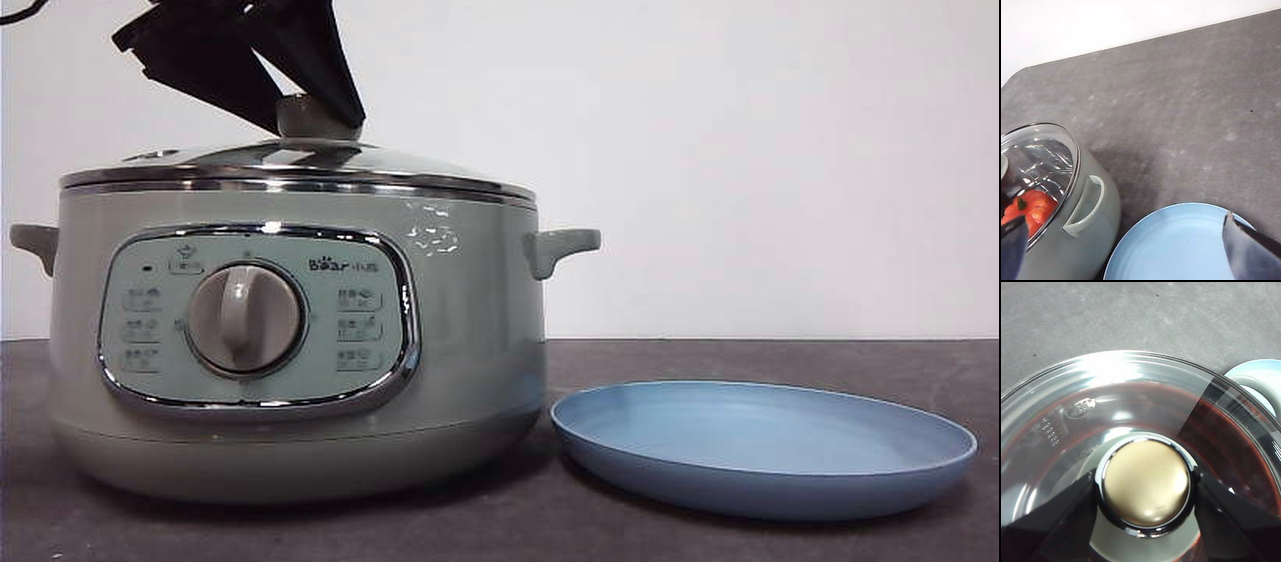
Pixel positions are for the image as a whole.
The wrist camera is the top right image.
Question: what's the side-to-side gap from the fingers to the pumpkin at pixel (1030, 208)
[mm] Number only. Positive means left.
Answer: +124

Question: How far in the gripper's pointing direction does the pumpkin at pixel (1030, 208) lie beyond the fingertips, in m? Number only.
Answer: 0.24

